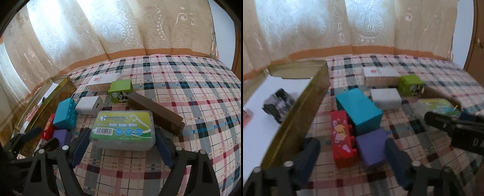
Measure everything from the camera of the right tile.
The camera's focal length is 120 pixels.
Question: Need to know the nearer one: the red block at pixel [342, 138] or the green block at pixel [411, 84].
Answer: red block

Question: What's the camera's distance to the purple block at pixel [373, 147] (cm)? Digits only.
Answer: 12.0

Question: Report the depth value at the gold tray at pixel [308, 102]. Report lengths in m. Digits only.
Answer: 0.156

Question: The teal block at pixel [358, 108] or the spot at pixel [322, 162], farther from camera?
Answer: teal block at pixel [358, 108]

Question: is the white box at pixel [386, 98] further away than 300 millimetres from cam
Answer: no

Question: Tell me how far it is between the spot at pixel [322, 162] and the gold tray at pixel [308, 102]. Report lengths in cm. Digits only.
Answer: 8.6

